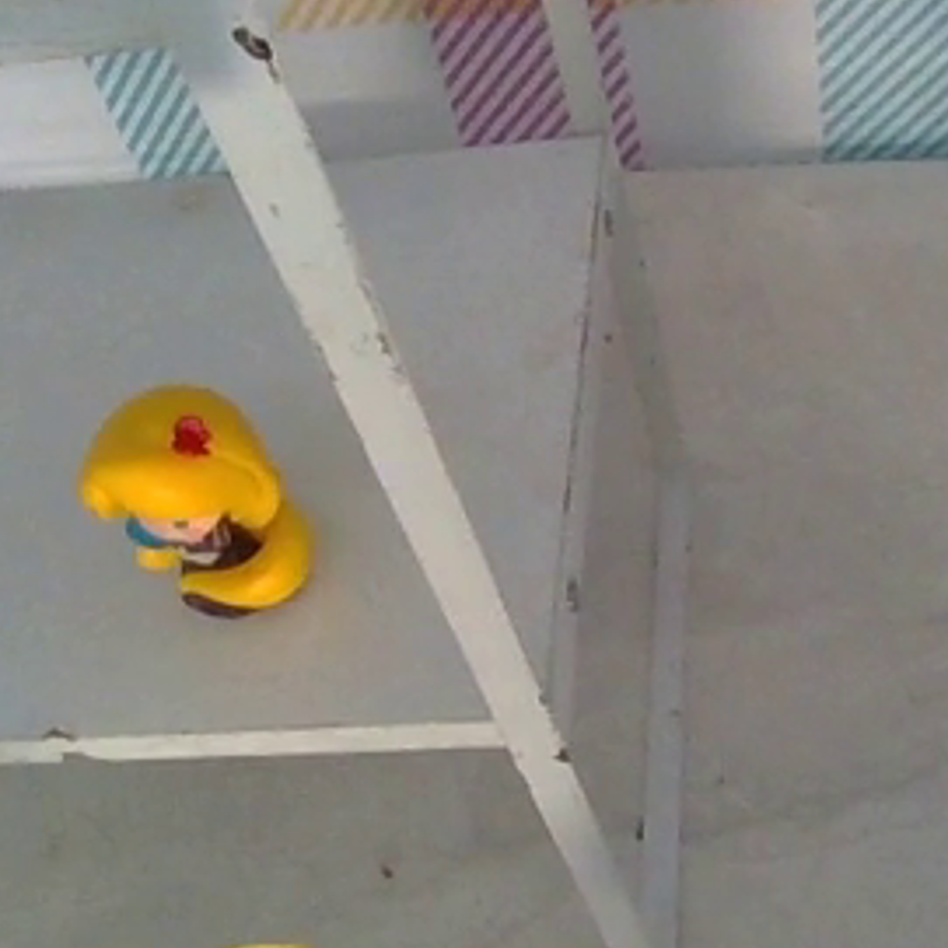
Looking at the picture, what's the actual width of the yellow toy at pixel (176, 470), in inches? -> 2.2 inches
